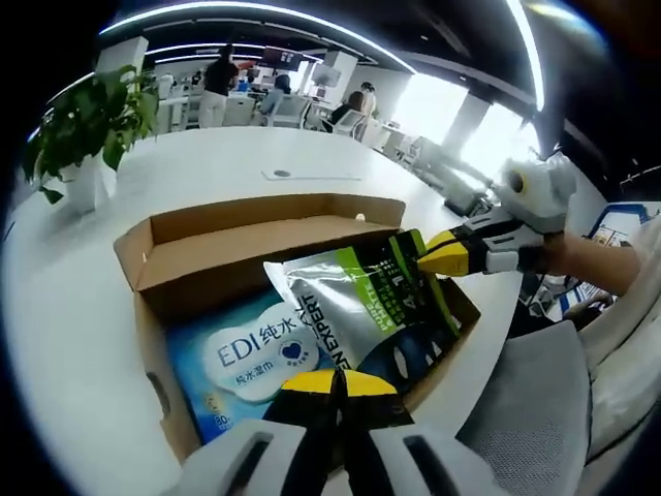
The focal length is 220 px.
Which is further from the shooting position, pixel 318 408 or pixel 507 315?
pixel 507 315

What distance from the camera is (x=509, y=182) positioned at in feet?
0.51

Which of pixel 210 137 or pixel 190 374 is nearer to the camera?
pixel 190 374

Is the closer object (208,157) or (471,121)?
(208,157)

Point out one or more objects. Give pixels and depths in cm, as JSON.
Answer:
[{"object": "open brown cardboard shoe box", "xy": [196, 262], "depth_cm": 14.9}, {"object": "white cloud label", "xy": [253, 357], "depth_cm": 15.6}]

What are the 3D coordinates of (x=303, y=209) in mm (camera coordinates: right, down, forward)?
(-62, -99, 344)

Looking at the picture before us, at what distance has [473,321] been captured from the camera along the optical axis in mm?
209

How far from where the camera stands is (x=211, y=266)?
14.2 cm

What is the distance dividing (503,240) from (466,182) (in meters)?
2.24

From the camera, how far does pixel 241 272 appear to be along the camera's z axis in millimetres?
163

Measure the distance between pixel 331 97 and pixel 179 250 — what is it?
3966 mm

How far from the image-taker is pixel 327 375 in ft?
0.32

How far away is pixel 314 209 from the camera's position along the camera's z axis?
1.172ft

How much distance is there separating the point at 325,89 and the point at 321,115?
68.7 centimetres

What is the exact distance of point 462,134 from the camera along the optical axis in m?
3.28

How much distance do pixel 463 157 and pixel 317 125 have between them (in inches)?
115.30

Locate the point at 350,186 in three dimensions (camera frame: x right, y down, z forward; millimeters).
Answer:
(26, -221, 549)

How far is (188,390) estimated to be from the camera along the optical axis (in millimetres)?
116
